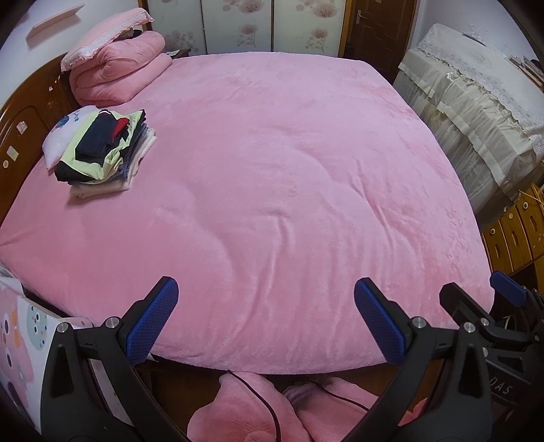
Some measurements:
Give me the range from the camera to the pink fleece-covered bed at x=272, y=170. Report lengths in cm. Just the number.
66.0
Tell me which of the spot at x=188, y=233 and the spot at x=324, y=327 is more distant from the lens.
spot at x=188, y=233
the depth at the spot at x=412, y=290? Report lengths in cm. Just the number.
45.1
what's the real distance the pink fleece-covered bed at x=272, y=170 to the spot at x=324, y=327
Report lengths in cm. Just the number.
48.4
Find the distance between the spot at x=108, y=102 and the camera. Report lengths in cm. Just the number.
102.4
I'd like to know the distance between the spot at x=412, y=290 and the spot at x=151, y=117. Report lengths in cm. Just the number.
130.2
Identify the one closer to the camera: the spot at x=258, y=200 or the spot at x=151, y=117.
spot at x=258, y=200
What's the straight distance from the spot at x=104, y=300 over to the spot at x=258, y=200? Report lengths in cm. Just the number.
56.8
